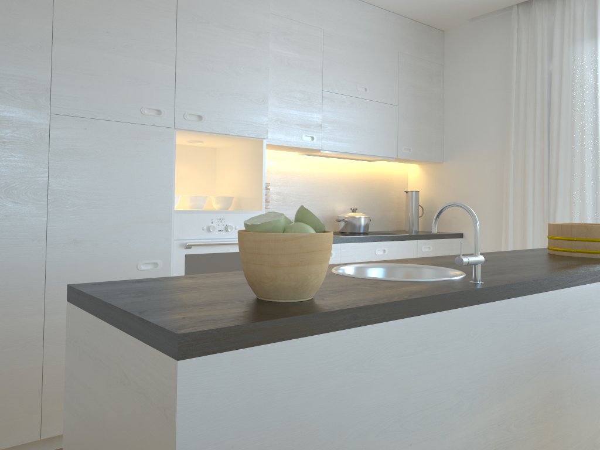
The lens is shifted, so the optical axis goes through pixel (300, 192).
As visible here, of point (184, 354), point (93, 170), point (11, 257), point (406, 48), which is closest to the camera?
point (184, 354)

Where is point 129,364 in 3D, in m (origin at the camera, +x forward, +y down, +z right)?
(0.92, 0.31, -0.30)

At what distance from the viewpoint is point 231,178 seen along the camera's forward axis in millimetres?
3361

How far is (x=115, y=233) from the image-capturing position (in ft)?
8.25

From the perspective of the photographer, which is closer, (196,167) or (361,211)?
(196,167)

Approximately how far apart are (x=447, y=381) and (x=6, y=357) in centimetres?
191

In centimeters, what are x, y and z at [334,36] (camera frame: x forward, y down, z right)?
(372, -112, 25)

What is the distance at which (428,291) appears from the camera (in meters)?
1.22

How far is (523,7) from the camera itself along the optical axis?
3924 millimetres

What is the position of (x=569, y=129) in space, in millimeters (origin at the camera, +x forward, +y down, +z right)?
(3597, -437, 1871)

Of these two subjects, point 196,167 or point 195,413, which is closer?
point 195,413

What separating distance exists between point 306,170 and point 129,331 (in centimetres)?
316

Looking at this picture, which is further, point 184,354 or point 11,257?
point 11,257

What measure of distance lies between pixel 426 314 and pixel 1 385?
1.95 meters

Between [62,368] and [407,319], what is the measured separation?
188 centimetres

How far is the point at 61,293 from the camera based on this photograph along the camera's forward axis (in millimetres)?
2357

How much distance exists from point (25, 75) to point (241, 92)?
1119mm

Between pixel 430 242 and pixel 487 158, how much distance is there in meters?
0.83

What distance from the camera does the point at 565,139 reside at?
361 centimetres

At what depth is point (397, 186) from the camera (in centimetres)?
471

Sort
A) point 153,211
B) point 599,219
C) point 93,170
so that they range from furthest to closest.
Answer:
1. point 599,219
2. point 153,211
3. point 93,170

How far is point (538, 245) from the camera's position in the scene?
3738 mm

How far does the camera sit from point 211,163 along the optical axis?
3505 millimetres
